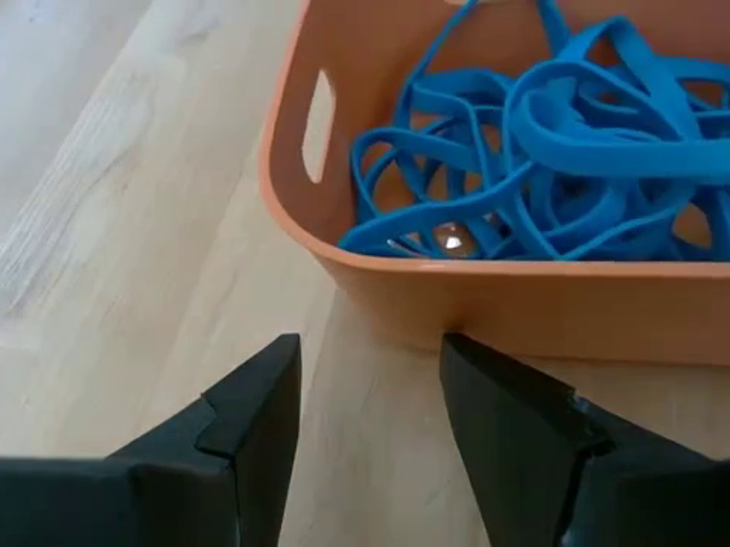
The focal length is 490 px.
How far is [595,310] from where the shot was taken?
9.4 centimetres

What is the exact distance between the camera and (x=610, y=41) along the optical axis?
0.137 metres

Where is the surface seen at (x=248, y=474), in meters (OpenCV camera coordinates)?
(-0.015, 0.026, 0.062)

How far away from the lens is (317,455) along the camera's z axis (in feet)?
0.407

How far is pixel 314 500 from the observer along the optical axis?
11.9 cm

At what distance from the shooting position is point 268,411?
2.83 inches

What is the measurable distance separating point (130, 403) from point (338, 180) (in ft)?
0.292

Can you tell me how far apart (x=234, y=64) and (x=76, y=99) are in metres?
0.080

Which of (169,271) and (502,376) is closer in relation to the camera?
(502,376)

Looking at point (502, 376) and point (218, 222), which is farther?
point (218, 222)

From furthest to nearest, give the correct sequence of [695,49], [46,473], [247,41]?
[247,41] > [695,49] > [46,473]

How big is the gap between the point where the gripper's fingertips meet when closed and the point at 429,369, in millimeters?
27

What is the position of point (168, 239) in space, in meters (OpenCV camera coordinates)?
(-0.069, -0.012, 0.169)

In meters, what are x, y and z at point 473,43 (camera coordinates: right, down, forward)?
(0.033, -0.070, 0.153)

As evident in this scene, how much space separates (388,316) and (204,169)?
10.9cm

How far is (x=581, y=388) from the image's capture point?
0.123 meters

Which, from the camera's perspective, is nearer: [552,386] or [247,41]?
[552,386]

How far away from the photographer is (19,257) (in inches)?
6.94

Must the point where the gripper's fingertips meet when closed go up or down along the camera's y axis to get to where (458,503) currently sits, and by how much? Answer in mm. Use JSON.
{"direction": "down", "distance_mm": 33}

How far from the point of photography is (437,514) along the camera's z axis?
4.47 inches

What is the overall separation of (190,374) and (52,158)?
0.131m

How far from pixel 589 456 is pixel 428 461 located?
6.5 cm

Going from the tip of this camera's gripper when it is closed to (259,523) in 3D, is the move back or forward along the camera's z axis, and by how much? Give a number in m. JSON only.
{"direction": "back", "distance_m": 0.041}

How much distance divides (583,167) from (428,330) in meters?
0.047

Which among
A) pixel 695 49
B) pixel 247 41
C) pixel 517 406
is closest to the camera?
pixel 517 406

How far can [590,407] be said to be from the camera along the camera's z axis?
74mm

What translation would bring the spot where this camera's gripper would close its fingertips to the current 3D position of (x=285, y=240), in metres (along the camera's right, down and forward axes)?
(-0.028, -0.031, 0.050)
